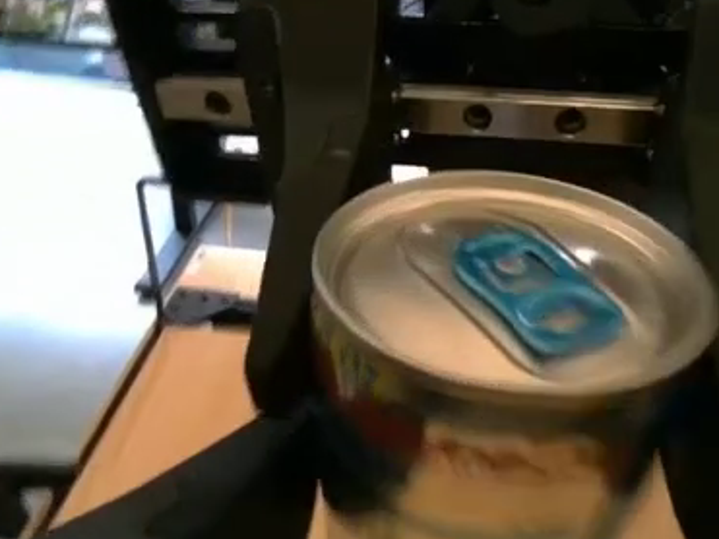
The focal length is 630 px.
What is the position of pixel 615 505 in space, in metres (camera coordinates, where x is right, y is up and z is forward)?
(0.037, -0.034, 0.085)

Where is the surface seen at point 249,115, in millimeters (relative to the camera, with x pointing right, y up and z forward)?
(-25, 35, 150)

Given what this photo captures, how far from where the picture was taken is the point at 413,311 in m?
0.083

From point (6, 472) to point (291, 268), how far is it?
16.39 inches

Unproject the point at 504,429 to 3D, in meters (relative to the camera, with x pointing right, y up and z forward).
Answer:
(0.018, -0.019, 0.074)

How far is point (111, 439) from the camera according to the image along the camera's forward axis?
44.1cm

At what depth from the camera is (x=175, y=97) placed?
0.149m

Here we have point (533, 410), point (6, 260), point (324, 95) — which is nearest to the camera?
point (533, 410)

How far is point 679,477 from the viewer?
8.9 centimetres

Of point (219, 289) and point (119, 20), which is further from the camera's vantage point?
point (219, 289)

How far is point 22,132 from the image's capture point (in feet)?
9.886

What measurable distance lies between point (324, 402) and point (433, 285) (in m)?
0.023

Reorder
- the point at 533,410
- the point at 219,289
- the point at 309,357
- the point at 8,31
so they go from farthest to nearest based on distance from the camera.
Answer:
the point at 8,31, the point at 219,289, the point at 309,357, the point at 533,410

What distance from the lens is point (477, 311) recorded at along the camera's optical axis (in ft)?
0.270

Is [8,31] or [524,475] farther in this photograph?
[8,31]

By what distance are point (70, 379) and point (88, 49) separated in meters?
0.839

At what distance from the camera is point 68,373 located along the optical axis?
175.7 centimetres

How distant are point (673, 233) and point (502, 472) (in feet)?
0.176

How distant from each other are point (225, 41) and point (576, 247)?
94mm

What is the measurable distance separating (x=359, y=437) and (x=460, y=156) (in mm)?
78

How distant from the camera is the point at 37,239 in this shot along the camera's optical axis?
2.300 metres

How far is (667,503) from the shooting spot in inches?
17.93

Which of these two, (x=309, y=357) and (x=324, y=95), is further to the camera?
(x=324, y=95)
